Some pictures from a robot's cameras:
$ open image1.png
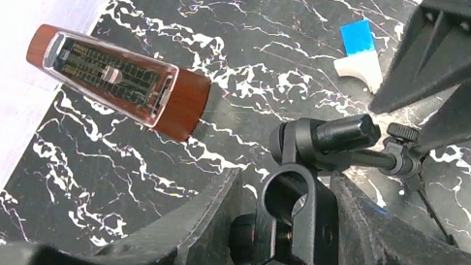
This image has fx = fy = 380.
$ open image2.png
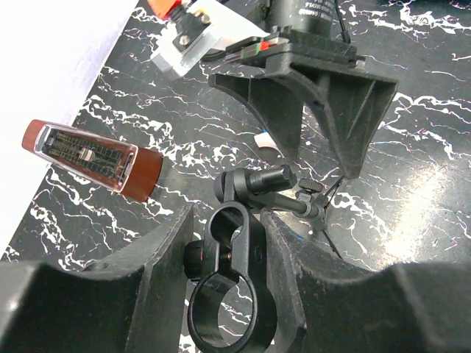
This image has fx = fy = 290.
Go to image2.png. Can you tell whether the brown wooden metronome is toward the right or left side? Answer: left
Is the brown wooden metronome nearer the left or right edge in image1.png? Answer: left
